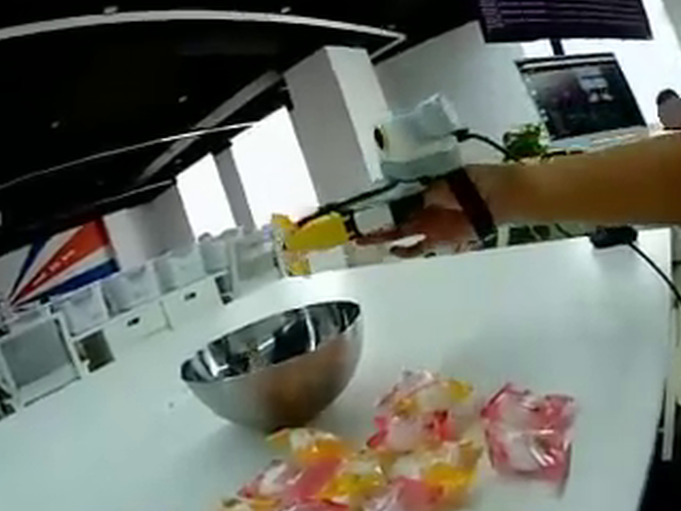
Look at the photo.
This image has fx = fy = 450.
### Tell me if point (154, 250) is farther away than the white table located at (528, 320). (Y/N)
Y.

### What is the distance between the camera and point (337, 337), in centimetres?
38.5 centimetres.

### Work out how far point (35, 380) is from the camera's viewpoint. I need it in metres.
1.924 metres.

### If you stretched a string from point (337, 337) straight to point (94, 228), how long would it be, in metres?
6.546 metres.

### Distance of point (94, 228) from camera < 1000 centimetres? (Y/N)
Y.

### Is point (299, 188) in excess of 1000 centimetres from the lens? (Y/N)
N.

